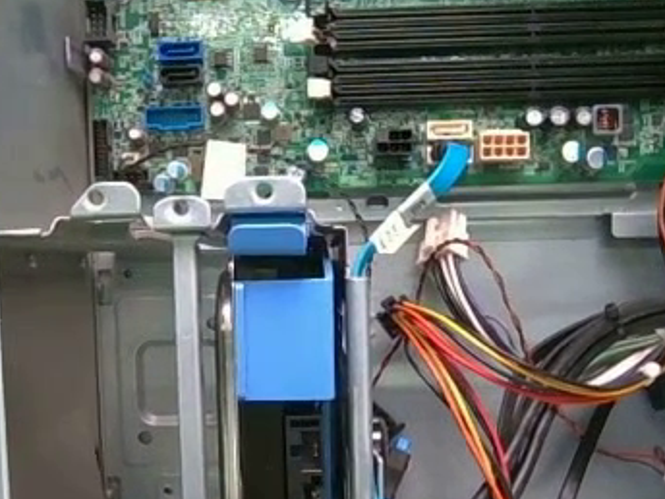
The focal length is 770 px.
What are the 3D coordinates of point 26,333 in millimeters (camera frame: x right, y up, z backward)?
(-96, -26, -231)

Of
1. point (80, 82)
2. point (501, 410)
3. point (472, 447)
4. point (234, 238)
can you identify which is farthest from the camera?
point (80, 82)

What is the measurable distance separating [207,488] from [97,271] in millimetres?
167

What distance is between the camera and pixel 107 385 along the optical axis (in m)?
0.313

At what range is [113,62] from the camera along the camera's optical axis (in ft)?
0.991

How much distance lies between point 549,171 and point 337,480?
17.9cm

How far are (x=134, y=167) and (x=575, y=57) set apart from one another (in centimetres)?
17.3

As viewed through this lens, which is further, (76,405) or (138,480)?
(138,480)

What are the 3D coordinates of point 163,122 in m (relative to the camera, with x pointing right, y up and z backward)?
(-0.066, 0.049, -0.300)

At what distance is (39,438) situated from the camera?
0.768 ft

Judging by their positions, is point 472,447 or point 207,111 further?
point 207,111

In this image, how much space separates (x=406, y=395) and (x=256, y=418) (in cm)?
15.9

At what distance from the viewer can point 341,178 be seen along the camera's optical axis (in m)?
0.305

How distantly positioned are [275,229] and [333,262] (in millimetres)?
18

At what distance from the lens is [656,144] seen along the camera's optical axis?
1.012 feet

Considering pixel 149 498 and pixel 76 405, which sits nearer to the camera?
pixel 76 405

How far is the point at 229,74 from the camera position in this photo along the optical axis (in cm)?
30.4

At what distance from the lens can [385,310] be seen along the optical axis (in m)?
0.294

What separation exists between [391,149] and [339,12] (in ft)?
0.182

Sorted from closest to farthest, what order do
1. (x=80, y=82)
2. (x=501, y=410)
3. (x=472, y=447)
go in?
(x=472, y=447)
(x=501, y=410)
(x=80, y=82)

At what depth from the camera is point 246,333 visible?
163 mm

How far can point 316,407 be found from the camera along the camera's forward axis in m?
0.168

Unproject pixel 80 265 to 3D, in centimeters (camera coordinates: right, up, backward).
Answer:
(-9.8, -0.6, -29.3)
